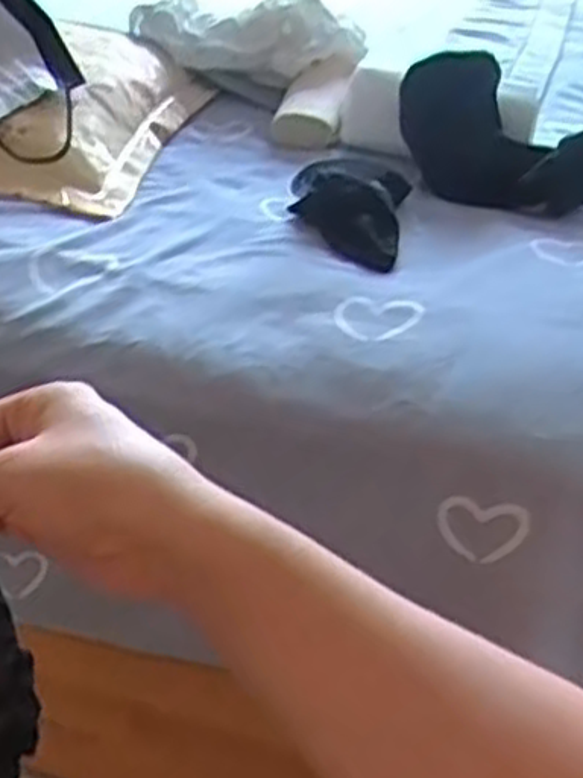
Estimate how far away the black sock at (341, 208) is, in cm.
64.7
